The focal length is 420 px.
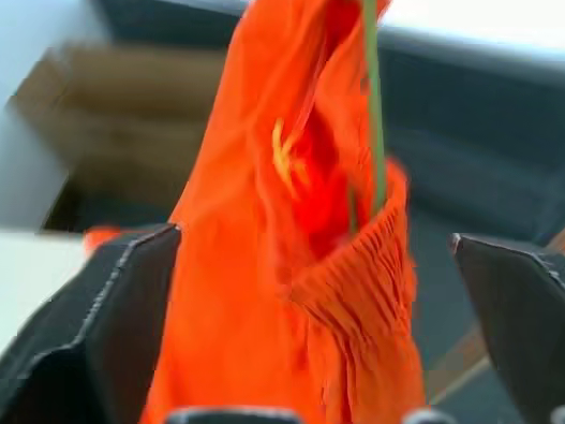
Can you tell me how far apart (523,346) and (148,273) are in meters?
0.071

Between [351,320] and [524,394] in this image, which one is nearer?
[524,394]

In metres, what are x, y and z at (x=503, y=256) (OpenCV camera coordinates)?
(0.045, 0.009, 0.085)

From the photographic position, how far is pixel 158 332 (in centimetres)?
8.5

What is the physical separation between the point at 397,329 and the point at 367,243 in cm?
2.8

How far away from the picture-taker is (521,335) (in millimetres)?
77

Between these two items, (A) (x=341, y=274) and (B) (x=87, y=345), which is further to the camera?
(A) (x=341, y=274)

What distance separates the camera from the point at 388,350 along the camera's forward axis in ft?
0.393

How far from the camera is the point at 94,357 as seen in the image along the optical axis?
0.198 ft

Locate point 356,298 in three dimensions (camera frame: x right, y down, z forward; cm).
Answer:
(2.0, 2.4, 11.5)

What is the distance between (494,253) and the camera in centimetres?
8.8

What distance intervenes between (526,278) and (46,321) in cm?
8.1

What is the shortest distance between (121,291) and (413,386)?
0.092 m

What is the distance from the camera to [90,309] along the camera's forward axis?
0.063 meters

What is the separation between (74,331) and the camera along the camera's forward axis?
60 millimetres

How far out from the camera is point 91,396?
2.40 inches

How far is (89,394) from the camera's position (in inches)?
2.39

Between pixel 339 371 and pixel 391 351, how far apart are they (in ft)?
0.053

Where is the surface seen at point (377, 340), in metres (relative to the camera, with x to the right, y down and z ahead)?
(0.027, 0.036, 0.119)

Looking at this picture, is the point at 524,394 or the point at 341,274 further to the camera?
the point at 341,274
